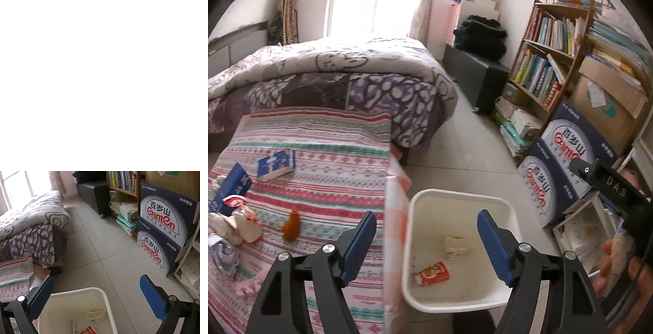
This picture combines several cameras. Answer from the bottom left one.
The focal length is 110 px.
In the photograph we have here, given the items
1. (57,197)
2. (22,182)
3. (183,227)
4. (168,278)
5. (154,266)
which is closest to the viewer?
(183,227)

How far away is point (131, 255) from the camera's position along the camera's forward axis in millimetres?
729

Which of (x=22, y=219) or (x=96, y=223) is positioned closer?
(x=22, y=219)

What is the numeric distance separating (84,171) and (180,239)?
1533mm

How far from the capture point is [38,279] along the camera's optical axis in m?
0.40

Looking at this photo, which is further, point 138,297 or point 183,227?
point 138,297

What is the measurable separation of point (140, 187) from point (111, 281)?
606 millimetres

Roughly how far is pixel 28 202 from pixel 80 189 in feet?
3.20

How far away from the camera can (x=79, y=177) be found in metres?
1.27

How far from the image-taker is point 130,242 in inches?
32.94

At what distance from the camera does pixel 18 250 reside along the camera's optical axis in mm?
449

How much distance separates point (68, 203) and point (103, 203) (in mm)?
1228

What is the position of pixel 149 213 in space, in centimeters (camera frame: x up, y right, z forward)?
(22.5, 29.4, 54.3)

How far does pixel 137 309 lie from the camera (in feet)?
1.52

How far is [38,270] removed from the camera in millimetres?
479

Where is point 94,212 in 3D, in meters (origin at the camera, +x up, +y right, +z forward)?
(0.548, -0.069, 1.367)

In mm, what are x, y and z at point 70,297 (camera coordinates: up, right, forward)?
(-148, -97, 313)

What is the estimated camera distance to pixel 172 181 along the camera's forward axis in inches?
12.06

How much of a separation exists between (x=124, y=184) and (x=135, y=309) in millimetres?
907

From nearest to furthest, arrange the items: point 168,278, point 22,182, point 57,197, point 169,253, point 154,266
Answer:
1. point 169,253
2. point 168,278
3. point 154,266
4. point 57,197
5. point 22,182

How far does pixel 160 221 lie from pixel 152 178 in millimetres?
247

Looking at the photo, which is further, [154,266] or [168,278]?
[154,266]

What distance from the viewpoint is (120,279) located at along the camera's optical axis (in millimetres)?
614
